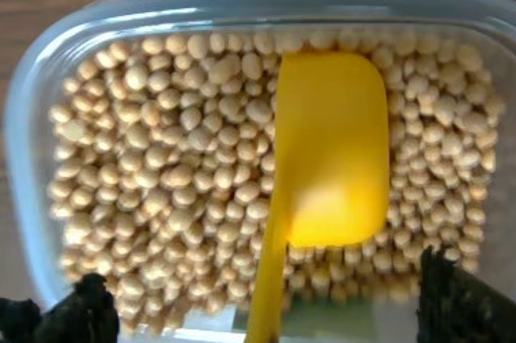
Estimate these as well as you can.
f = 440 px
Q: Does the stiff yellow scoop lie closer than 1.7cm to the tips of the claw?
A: Nope
